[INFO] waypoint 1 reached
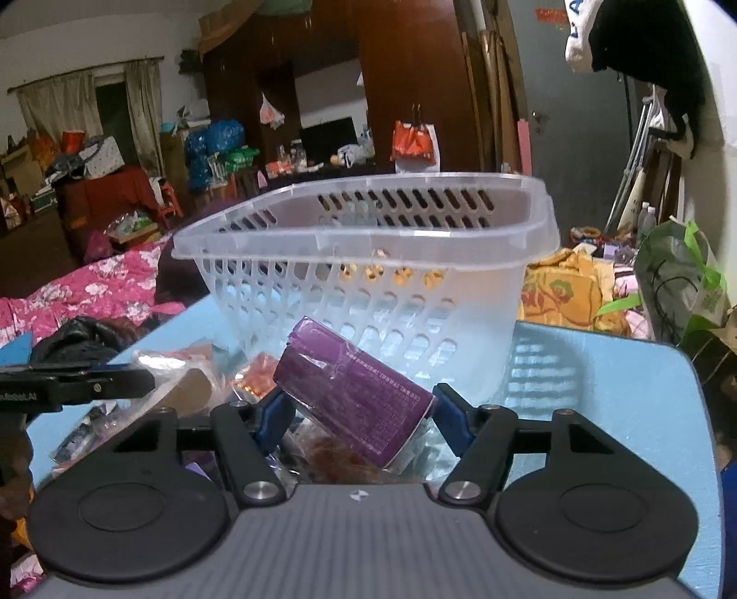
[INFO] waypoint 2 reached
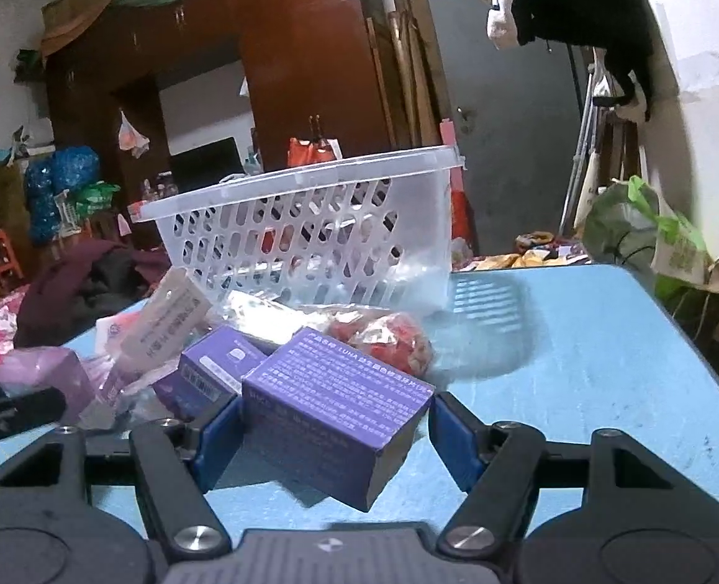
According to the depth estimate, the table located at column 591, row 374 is 0.24 meters from the camera.
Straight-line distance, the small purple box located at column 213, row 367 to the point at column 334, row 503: 0.09 meters.
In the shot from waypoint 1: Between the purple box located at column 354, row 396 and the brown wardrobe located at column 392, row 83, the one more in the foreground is the purple box.
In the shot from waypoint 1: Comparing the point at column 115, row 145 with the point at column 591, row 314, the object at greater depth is the point at column 115, row 145.
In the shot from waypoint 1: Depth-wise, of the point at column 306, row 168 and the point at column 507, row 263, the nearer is the point at column 507, row 263.
